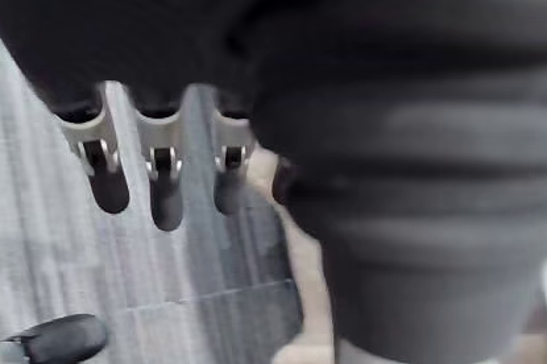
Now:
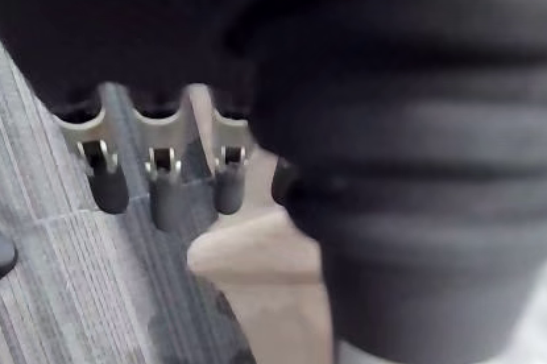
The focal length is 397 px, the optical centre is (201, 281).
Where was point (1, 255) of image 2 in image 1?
[94, 337]
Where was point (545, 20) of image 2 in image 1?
on the gripper
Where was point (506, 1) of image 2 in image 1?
on the gripper
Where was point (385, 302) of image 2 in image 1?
on the gripper
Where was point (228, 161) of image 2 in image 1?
on the gripper
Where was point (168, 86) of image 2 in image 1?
on the gripper
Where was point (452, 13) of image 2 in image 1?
on the gripper
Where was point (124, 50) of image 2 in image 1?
on the gripper
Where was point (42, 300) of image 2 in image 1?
out of view
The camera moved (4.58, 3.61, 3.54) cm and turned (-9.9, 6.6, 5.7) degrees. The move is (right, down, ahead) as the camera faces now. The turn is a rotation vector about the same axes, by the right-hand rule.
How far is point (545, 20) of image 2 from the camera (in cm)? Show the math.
Match in image 1: it moves with the camera, so can't triangulate
Depth by eye ≈ 4.0 cm
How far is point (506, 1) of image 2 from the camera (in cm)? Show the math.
Match in image 1: it moves with the camera, so can't triangulate
Depth by eye ≈ 3.9 cm
